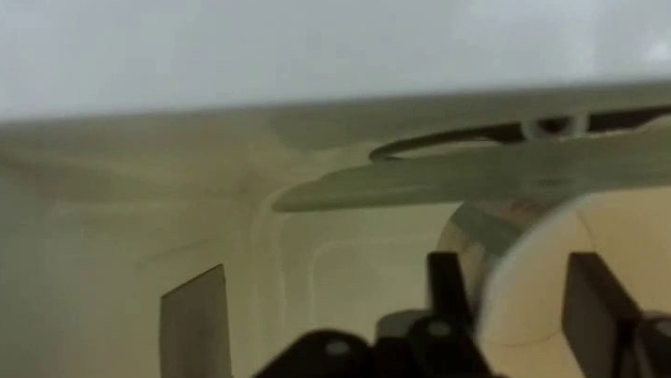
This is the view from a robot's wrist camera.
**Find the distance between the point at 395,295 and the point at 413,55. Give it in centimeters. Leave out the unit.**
31

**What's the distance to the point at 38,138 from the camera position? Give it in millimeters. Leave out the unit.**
96

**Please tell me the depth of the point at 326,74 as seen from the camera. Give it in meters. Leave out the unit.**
0.09

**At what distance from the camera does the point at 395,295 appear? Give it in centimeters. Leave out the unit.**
39

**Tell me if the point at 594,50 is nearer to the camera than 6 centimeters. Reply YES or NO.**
NO

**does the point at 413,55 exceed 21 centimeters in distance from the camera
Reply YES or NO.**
NO

